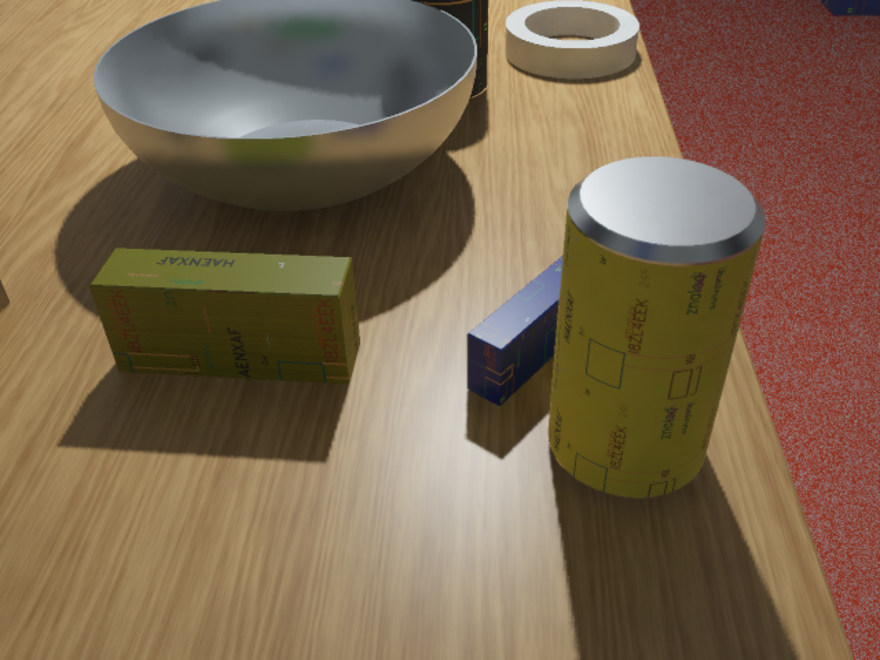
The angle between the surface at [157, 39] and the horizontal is 82 degrees.
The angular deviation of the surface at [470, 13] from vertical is 0 degrees.
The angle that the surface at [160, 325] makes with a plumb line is 0 degrees.
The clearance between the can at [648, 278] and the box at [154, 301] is 0.095 m.
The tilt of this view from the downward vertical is 50 degrees.
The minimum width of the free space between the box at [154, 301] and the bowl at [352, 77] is 0.062 m.
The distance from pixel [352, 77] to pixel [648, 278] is 0.393 m.
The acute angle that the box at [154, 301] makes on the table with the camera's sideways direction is 6 degrees.
